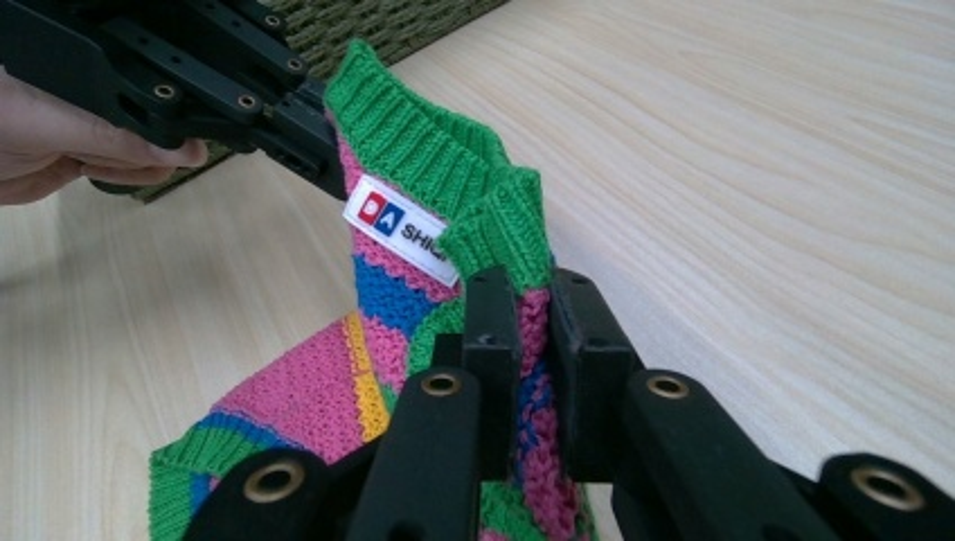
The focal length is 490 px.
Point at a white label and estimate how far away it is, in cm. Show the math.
Position in the image: (384, 215)
Opposite edges: (395, 250), (420, 210)
Apparent size = sqrt((420 - 395)^2 + (250 - 210)^2) = 47 px
Real size ≈ 1.2 cm
Depth = focal length * real size / apparent size = 490 * 1.2 / 47 = 12.5 cm
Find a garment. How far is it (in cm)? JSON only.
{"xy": [314, 404], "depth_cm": 18.8}
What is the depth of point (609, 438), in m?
0.08
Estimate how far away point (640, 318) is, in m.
0.19
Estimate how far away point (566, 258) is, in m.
0.22
